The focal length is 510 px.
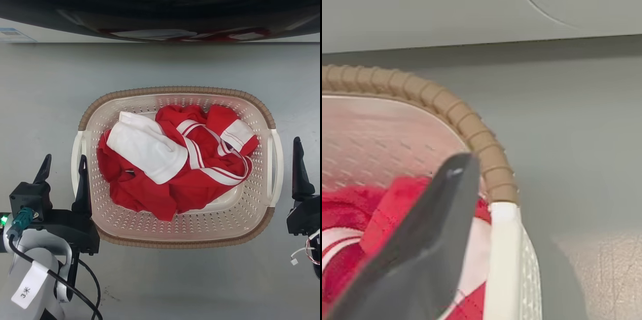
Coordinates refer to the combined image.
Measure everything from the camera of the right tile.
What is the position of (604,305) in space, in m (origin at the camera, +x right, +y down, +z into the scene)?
(0.074, 0.089, 0.303)

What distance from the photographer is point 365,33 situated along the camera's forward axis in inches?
13.70

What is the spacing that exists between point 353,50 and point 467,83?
0.083m

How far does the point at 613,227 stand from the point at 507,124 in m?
0.110

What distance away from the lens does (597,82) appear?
365mm

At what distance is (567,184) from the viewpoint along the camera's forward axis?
342mm

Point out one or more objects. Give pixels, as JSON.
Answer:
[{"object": "handle", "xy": [465, 121]}]

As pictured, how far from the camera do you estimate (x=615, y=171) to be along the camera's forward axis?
0.334 m

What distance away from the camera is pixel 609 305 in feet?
0.990

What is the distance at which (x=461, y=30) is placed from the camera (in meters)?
0.331

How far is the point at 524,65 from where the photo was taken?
0.389 metres

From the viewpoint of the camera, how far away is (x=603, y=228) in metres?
0.321

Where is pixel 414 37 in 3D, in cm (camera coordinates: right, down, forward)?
(-4.3, -8.0, 34.5)

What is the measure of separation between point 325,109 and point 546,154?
0.147m

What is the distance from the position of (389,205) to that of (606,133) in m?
0.166
